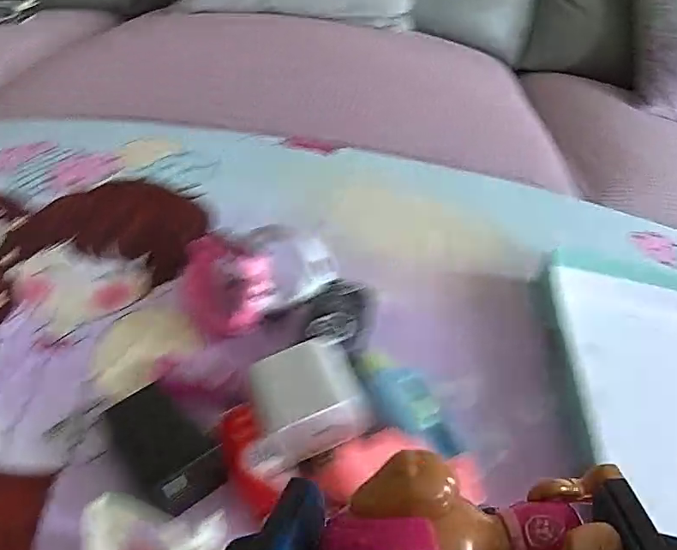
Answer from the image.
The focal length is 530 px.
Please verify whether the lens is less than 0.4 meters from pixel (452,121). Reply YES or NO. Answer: NO.
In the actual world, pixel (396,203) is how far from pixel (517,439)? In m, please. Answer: 0.212 meters.
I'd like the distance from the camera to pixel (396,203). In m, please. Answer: 0.405 meters.
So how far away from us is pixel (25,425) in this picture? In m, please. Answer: 0.229 meters.
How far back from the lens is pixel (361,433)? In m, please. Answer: 0.223 meters.
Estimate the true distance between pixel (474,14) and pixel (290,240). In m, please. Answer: 0.830 meters.
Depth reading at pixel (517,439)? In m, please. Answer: 0.256 meters.
